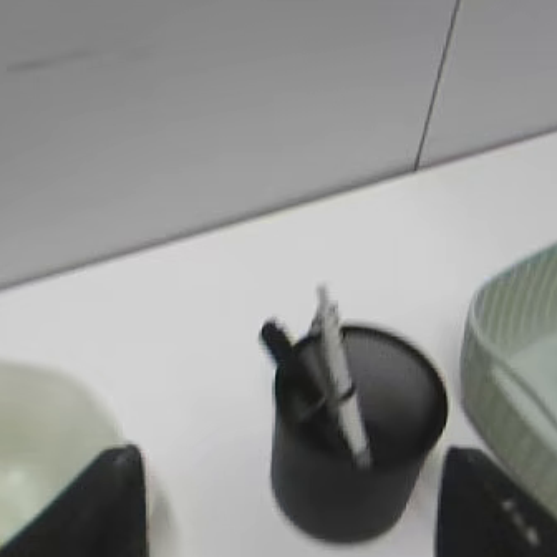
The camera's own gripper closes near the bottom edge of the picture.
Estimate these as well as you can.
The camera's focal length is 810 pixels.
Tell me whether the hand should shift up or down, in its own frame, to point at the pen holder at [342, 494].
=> down
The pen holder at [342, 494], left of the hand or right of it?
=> right
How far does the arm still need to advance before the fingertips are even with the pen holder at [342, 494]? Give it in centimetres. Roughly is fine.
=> 21 cm
